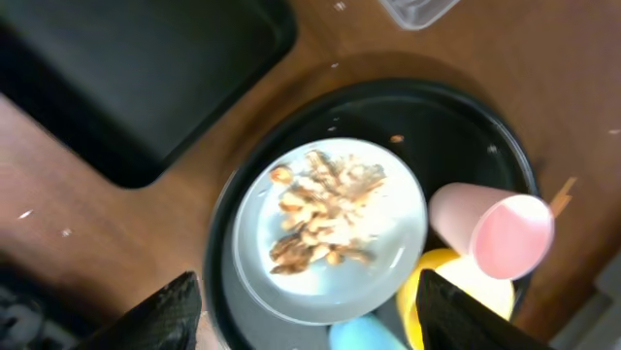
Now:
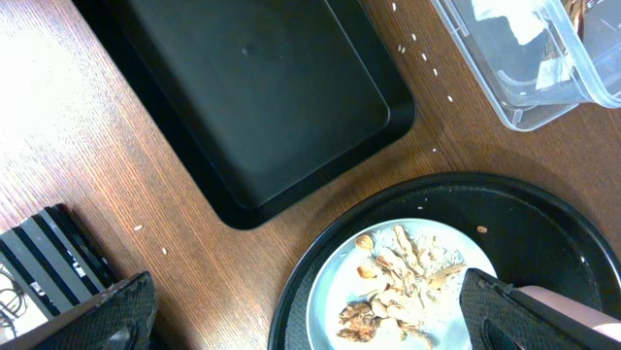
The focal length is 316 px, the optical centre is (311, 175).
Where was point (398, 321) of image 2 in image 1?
[330, 245]
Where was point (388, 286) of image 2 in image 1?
[314, 214]
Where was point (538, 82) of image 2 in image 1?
out of view
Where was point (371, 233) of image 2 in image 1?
[285, 165]
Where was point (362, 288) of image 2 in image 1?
[288, 222]
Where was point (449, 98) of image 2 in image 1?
[339, 6]
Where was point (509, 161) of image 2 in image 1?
[412, 65]
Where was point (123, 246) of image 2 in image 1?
[15, 239]
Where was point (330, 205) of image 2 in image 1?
[237, 145]
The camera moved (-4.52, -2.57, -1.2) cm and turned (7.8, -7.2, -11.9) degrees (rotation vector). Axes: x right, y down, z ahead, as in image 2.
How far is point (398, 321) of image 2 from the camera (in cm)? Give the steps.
Match in image 1: (330, 245)
Lens distortion: small
With the camera's turn undone = (330, 245) rotated by (-7.8, 7.2, 11.9) degrees = (351, 300)
Shift in x = 351 − 398 = -47 px
Pixels from centre = 351 − 311 = 40 px
Depth = (focal length × move right − pixels from centre × move ahead) / shift = (316 × (-4.52) − 40 × (-1.2)) / (-47) = (-1428.32 − (-48)) / (-47) = -1380.32 / (-47) = 29.4 cm
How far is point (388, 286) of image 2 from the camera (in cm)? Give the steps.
Match in image 1: (314, 214)
Lens distortion: small
With the camera's turn undone = (314, 214) rotated by (-7.8, 7.2, 11.9) degrees = (341, 263)
Shift in x = 341 − 388 = -47 px
Pixels from centre = 341 − 311 = 30 px
Depth = (focal length × move right − pixels from centre × move ahead) / shift = (316 × (-4.52) − 30 × (-1.2)) / (-47) = (-1428.32 − (-36)) / (-47) = -1392.32 / (-47) = 29.6 cm
